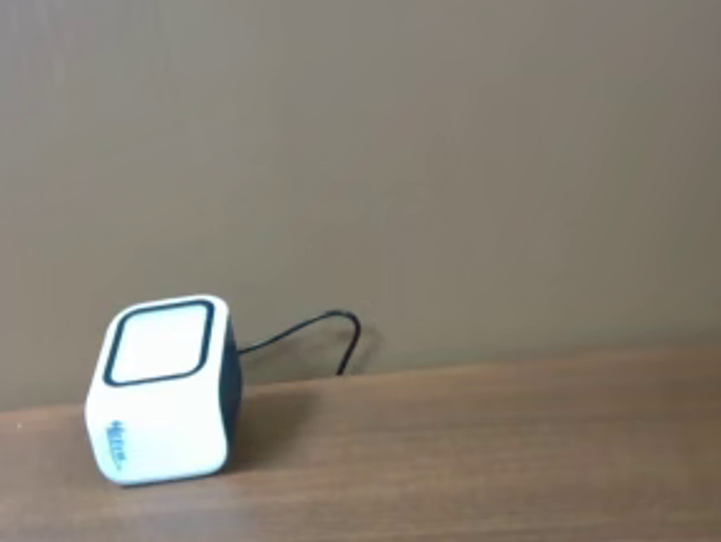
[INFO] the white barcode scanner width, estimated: 0.098m.
